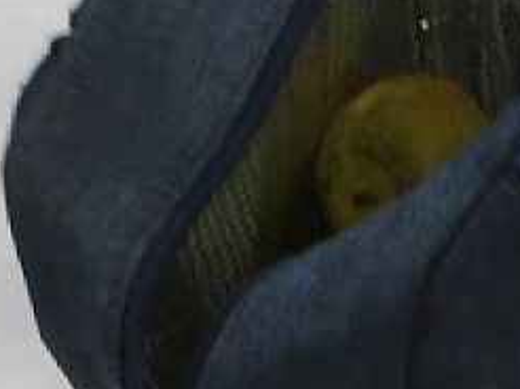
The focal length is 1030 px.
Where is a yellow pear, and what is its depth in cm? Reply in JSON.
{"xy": [398, 142], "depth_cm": 33.6}
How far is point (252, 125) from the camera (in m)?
0.24
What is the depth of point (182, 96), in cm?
24.5
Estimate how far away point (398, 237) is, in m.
0.21
